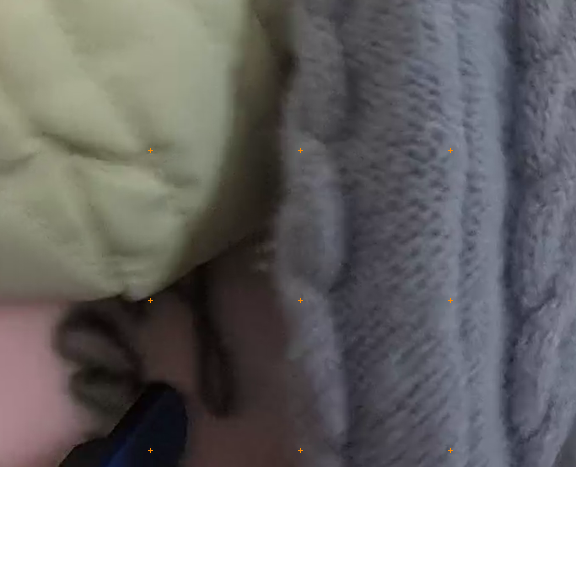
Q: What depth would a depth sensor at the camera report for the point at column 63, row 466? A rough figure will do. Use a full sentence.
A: From the look of it, the point at column 63, row 466 is 79 millimeters from the camera.
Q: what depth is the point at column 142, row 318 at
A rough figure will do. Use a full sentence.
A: The depth at the point at column 142, row 318 is 107 millimeters.
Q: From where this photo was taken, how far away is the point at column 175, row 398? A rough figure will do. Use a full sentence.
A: Relative to the camera, the point at column 175, row 398 sits at a depth of 103 millimeters.
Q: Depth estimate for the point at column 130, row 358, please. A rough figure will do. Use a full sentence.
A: In this image, the depth of the point at column 130, row 358 is roughly 104 millimeters.
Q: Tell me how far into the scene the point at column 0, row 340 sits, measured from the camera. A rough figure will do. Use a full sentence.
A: The point at column 0, row 340 is at a depth of 89 millimeters.
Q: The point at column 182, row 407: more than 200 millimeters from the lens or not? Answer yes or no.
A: no
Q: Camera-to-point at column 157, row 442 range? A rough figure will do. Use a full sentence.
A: The camera is separated from the point at column 157, row 442 by 96 millimeters.
